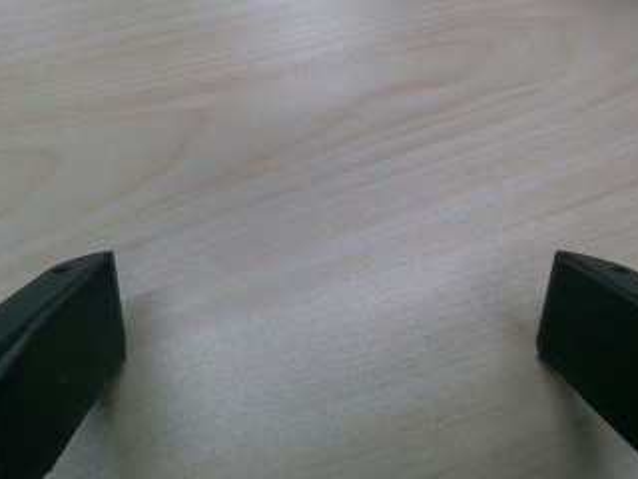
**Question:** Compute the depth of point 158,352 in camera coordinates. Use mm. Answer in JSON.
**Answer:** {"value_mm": 98}

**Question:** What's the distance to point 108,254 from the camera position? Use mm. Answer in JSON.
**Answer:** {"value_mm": 80}

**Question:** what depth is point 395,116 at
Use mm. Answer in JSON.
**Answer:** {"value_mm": 134}

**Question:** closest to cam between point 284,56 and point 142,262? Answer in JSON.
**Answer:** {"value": "point 142,262"}

